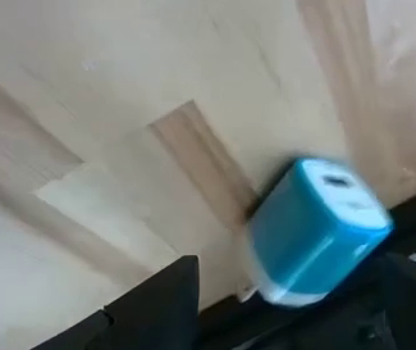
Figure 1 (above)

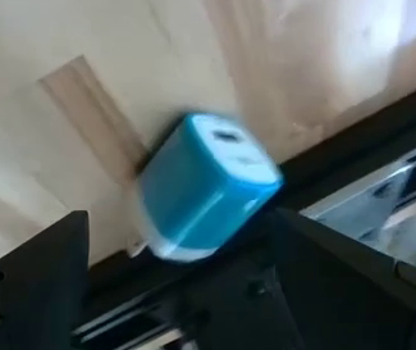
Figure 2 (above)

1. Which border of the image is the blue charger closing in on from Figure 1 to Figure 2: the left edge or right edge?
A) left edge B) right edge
A
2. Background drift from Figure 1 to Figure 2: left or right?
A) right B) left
B
